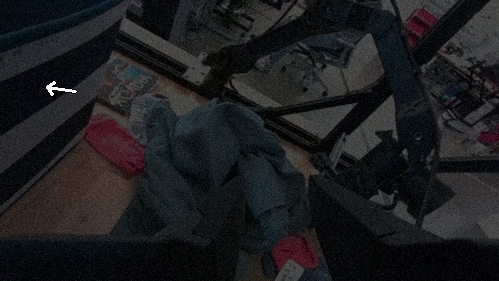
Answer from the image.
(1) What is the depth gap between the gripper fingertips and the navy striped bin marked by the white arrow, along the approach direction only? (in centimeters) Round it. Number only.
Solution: 14
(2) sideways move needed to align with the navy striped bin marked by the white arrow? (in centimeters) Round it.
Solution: left by 20
